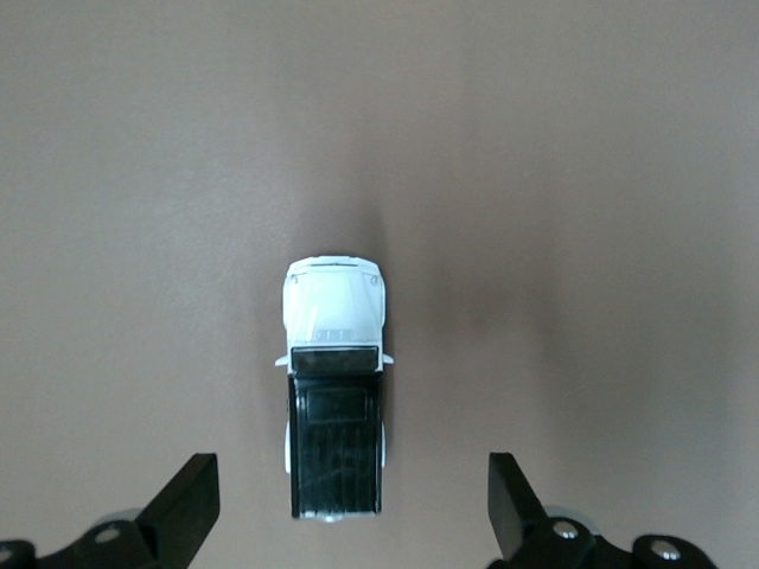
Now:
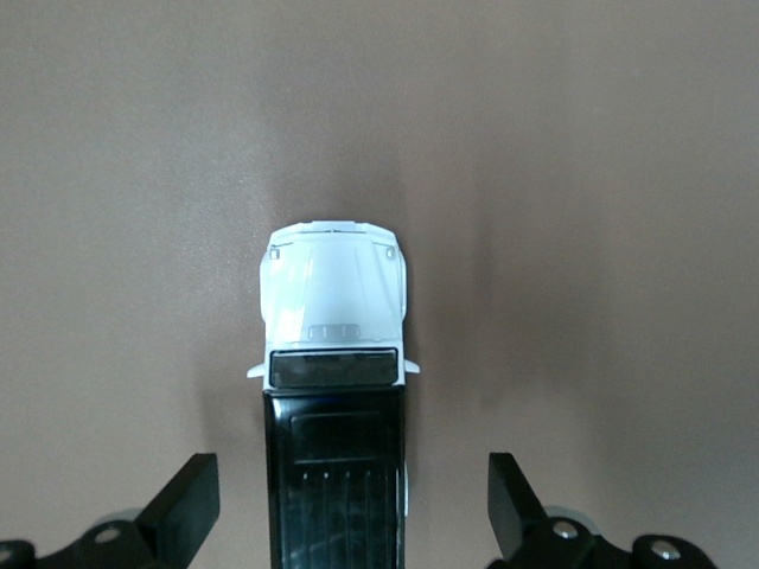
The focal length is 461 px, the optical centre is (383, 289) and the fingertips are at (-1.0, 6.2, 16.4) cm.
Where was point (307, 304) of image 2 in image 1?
[316, 315]
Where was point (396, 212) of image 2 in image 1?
[379, 247]
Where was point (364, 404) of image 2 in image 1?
[355, 384]
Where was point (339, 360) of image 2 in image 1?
[338, 354]
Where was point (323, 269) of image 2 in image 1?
[327, 291]
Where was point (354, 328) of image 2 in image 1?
[348, 332]
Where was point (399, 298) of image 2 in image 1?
[380, 311]
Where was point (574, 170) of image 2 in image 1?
[511, 215]
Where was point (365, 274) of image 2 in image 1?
[357, 295]
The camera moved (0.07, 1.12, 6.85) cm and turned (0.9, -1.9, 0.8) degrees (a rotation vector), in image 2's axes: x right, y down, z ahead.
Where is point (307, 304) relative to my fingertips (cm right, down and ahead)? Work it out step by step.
Match in image 1: (316, 315)
Lens distortion: small
With the camera's turn undone = (316, 315) rotated by (-0.9, 1.9, -0.8) degrees = (332, 323)
Parallax in x = 332 - 307 = 25 px
Pixels from centre = 332 - 383 = -51 px
Depth = (focal length * move right - pixels from centre * move ahead) / parallax = (461 * 0.07 - (-51) * 6.85) / 25 = (32.27 - (-349.35)) / 25 = 381.62 / 25 = 15.3 cm
Right of the camera = (x - centre x) * depth / focal length = (307 - 383) * 15.3 / 461 = -2.5 cm
Down from the camera = (y - centre y) * depth / focal length = (304 - 289) * 15.3 / 461 = 0.5 cm
Offset = (right, down, depth) - fingertips = (-2.5, 0.5, 15.3) - (-1.0, 6.2, 16.4) = (-1.5, -5.7, -1.1) cm
Would the fingertips close on that exact spot? no
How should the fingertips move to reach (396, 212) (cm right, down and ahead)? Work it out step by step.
Match in image 1: (379, 247)
Lens distortion: small
With the camera's turn undone = (379, 247) rotated by (-0.9, 1.9, -0.8) degrees = (394, 254)
Parallax in y = 254 - 212 = 42 px
Pixels from centre = 254 - 289 = -35 px
Depth = (focal length * move down - pixels from centre * move ahead) / parallax = (461 * 1.12 - (-35) * 6.85) / 42 = (516.32 - (-239.75)) / 42 = 756.07 / 42 = 18.0 cm
Right of the camera = (x - centre x) * depth / focal length = (396 - 383) * 18.0 / 461 = 0.5 cm
Down from the camera = (y - centre y) * depth / focal length = (212 - 289) * 18.0 / 461 = -3.0 cm
Offset = (right, down, depth) - fingertips = (0.5, -3.0, 18.0) - (-1.0, 6.2, 16.4) = (1.5, -9.2, 1.6) cm
Would the fingertips close on that exact spot? no
